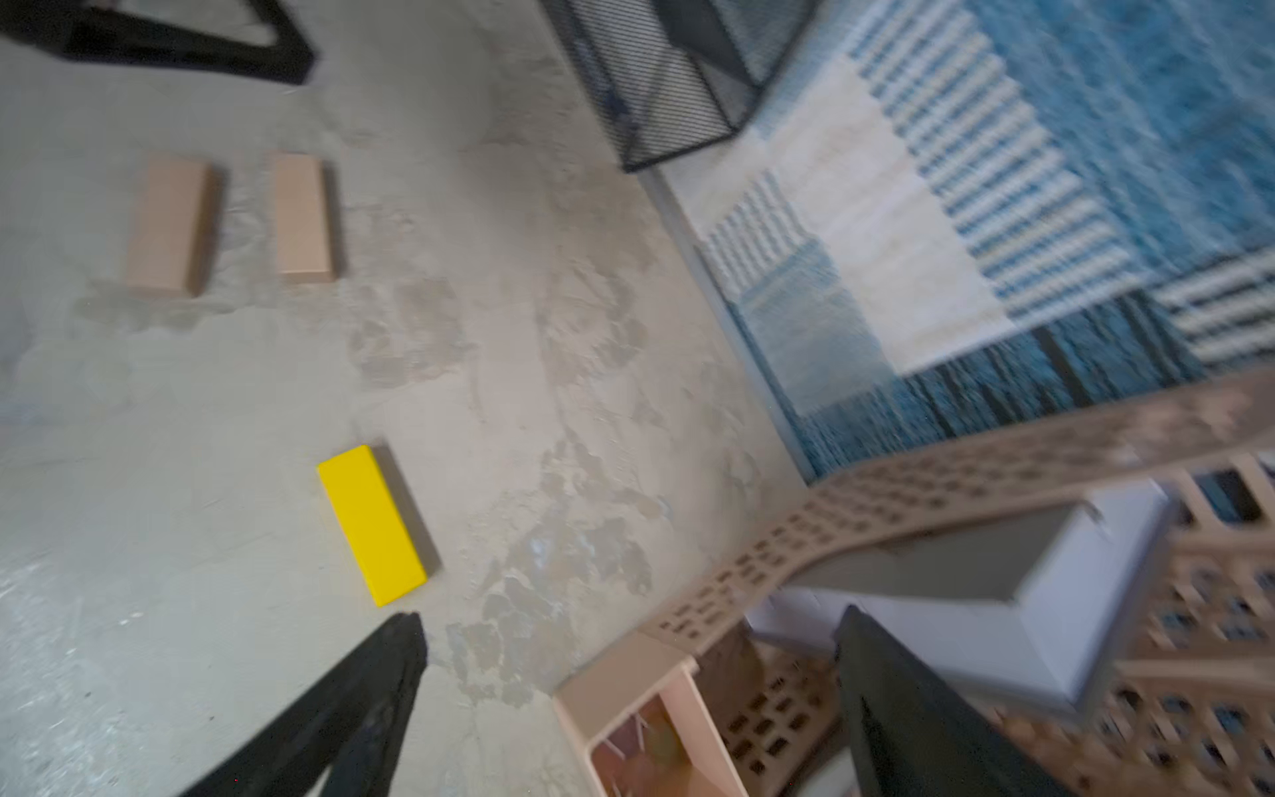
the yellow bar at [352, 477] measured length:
0.090 m
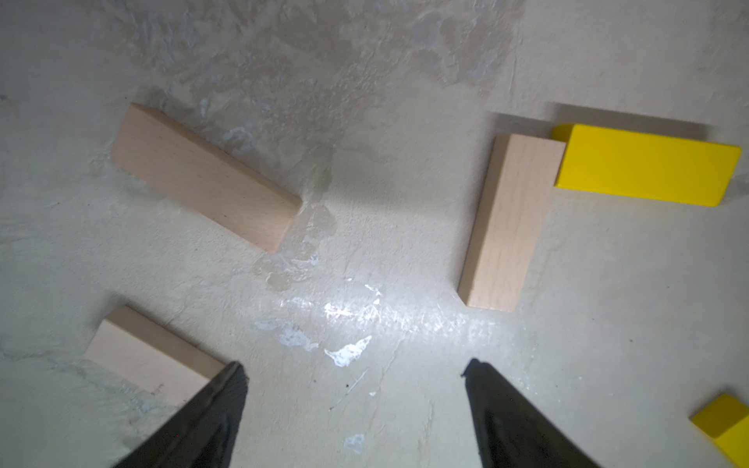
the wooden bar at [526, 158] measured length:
0.088 m
